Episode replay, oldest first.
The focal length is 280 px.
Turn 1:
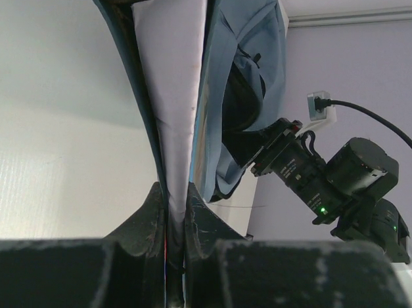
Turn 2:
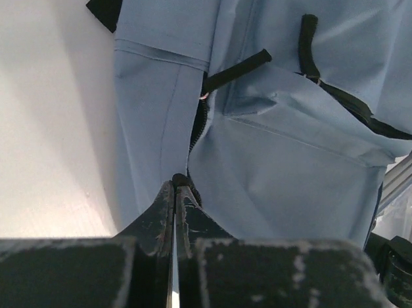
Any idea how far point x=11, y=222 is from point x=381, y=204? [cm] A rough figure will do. 64
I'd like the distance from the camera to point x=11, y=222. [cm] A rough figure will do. 20
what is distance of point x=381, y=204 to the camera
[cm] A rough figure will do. 60
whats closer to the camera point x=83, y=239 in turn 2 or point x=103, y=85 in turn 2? point x=83, y=239 in turn 2
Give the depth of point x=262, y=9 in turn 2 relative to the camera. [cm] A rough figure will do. 20
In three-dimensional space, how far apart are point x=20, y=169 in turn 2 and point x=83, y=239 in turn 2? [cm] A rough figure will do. 20
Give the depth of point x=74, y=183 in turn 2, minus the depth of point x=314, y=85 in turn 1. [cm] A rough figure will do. -70
